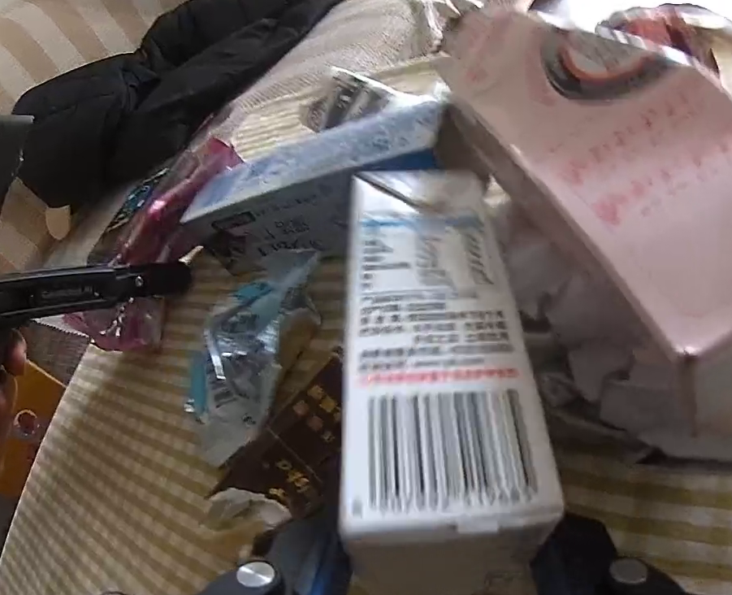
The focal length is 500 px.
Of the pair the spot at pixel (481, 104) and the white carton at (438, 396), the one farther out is the spot at pixel (481, 104).
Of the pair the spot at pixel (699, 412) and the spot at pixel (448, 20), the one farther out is the spot at pixel (448, 20).
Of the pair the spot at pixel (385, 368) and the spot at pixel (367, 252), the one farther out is the spot at pixel (367, 252).
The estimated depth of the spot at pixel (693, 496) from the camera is 4.1 in.
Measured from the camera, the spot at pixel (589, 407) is 4.4 in away.
